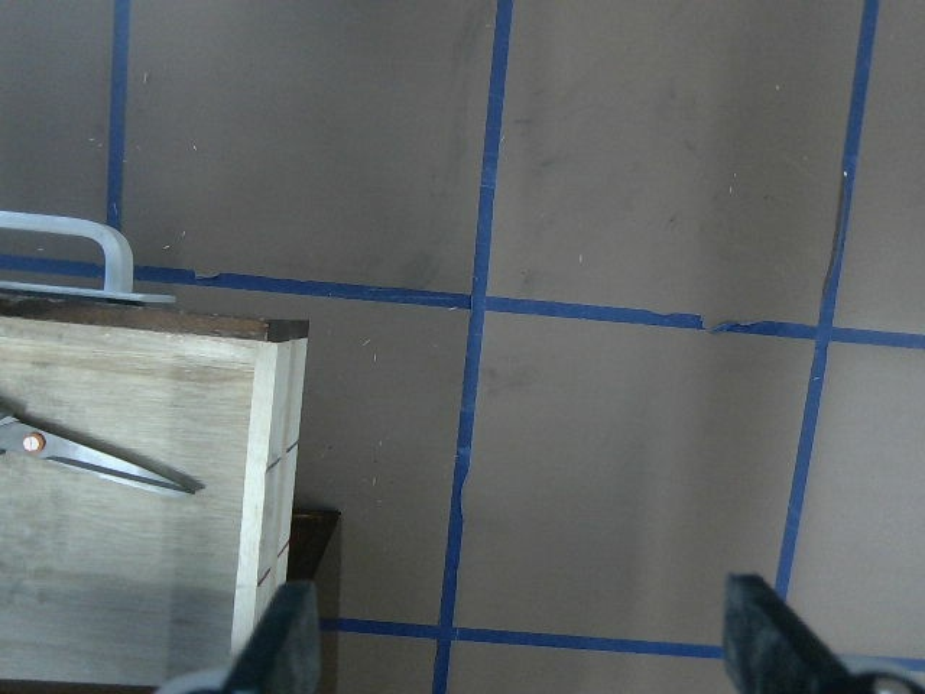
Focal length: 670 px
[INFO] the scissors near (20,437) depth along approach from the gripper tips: 6.9 inches.
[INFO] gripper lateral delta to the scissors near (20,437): 9.3 inches to the left.
